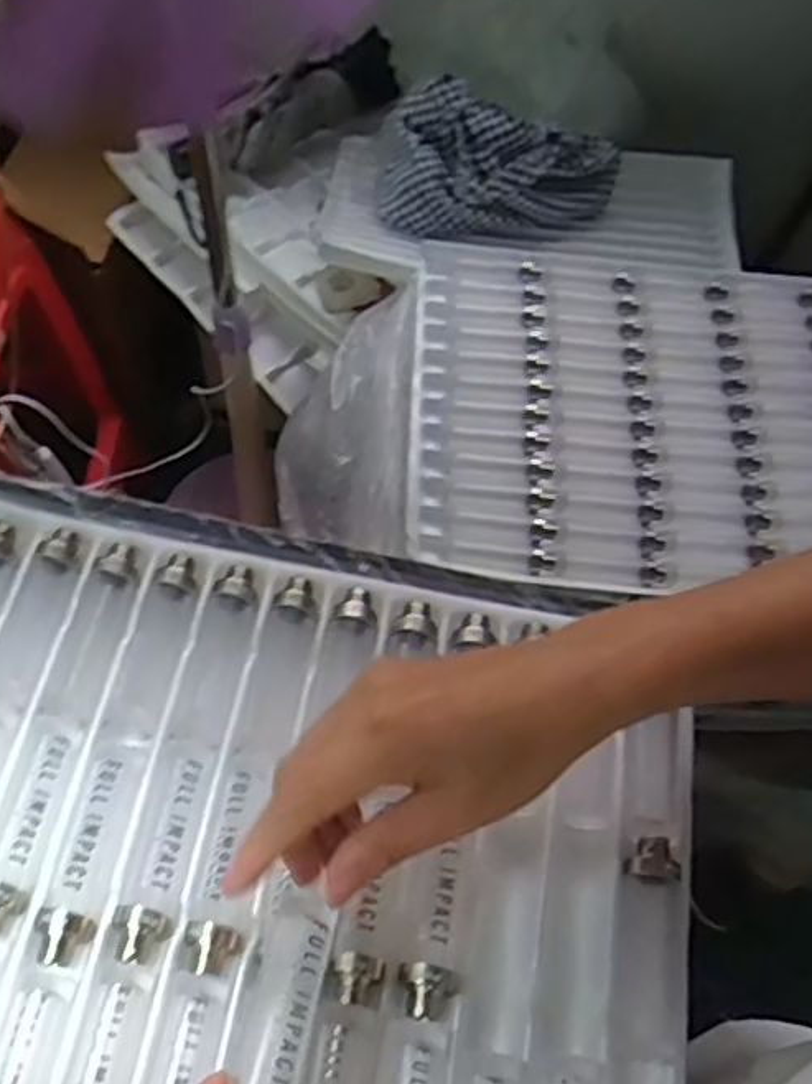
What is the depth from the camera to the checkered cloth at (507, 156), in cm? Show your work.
Opposite edges: (382, 158), (621, 158)
Physical size across the line of sight ≈ 25.1 cm
Apparent size = 621 - 382 = 239 px
Focal length ≈ 910 px
Depth = focal length * physical size / apparent size = 910 * 25.1 / 239 = 95.6 cm
